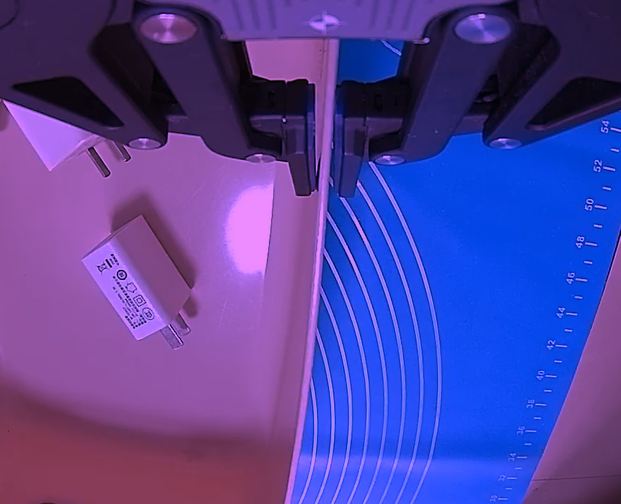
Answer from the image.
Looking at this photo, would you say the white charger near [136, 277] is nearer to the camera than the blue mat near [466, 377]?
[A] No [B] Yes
B
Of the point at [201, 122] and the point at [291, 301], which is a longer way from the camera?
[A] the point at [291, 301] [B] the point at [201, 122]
A
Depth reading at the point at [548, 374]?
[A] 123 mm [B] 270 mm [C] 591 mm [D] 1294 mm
B
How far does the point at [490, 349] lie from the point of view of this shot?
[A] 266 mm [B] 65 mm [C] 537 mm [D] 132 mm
A
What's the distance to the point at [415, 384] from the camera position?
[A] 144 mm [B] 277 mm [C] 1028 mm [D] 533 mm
B
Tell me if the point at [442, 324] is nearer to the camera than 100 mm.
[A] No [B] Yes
A
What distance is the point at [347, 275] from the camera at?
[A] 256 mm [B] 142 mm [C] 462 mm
A
